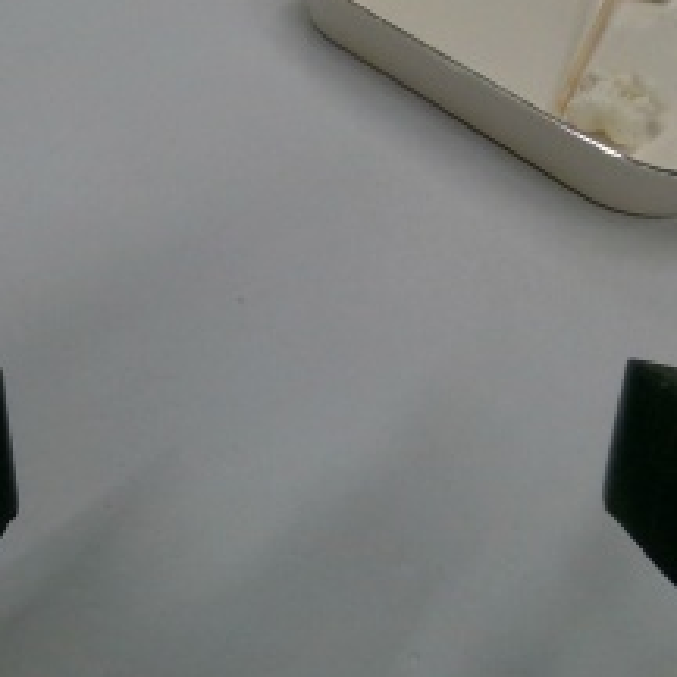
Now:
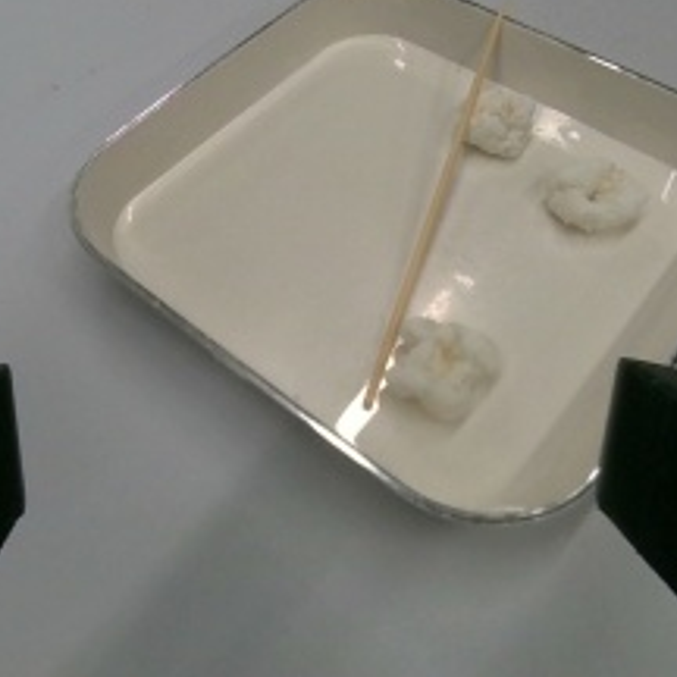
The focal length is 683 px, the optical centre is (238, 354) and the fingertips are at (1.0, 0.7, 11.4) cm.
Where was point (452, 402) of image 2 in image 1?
[635, 120]
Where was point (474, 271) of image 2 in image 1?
[635, 64]
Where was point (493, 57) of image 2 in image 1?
out of view
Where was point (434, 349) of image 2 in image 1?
[613, 87]
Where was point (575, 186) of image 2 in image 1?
out of view
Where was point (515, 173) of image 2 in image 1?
[665, 12]
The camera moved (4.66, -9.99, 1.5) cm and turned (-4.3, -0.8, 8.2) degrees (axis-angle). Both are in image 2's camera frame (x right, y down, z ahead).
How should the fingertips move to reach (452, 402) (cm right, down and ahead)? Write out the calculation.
In image 1: (635, 120)
Lens distortion: small
With the camera's turn undone = (635, 120) rotated by (4.3, 0.8, -8.2) degrees = (618, 1)
Parallax in y = 1 - 402 = -401 px
Pixels from centre = 1 - 354 = -353 px
Depth = (focal length * move down - pixels from centre * move ahead) / parallax = (683 * (-9.99) - (-353) * 1.5) / (-401) = (-6823.17 - (-529.5)) / (-401) = -6293.67 / (-401) = 15.7 cm
Right of the camera = (x - centre x) * depth / focal length = (452 - 238) * 15.7 / 683 = 4.9 cm
Down from the camera = (y - centre y) * depth / focal length = (402 - 354) * 15.7 / 683 = 1.1 cm
From the fingertips = (right, down, depth) - fingertips = (4.9, 1.1, 15.7) - (1.0, 0.7, 11.4) = (3.9, 0.4, 4.3) cm
Between the fingers? no
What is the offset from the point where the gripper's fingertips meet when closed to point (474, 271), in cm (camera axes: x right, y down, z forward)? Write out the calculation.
In image 1: (635, 64)
Lens distortion: small
With the camera's turn undone = (635, 64) rotated by (4.3, 0.8, -8.2) degrees = (612, -59)
Parallax in y = -59 - 271 = -330 px
Pixels from centre = -59 - 354 = -413 px
Depth = (focal length * move down - pixels from centre * move ahead) / parallax = (683 * (-9.99) - (-413) * 1.5) / (-330) = (-6823.17 - (-619.5)) / (-330) = -6203.67 / (-330) = 18.8 cm
Right of the camera = (x - centre x) * depth / focal length = (474 - 238) * 18.8 / 683 = 6.5 cm
Down from the camera = (y - centre y) * depth / focal length = (271 - 354) * 18.8 / 683 = -2.3 cm
From the fingertips = (right, down, depth) - fingertips = (6.5, -2.3, 18.8) - (1.0, 0.7, 11.4) = (5.5, -3.0, 7.4) cm
Between the fingers? no
